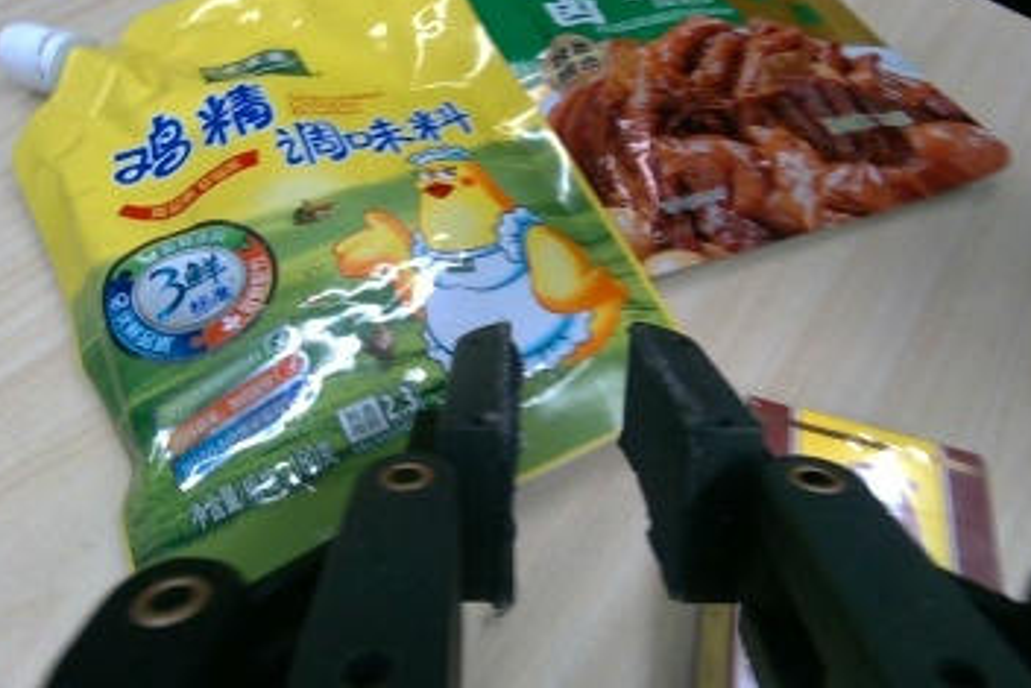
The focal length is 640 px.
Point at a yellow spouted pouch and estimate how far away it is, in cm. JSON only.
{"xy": [314, 206], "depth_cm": 16.8}
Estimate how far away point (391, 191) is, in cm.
17.5
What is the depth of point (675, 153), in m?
0.21
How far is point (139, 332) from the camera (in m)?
0.15
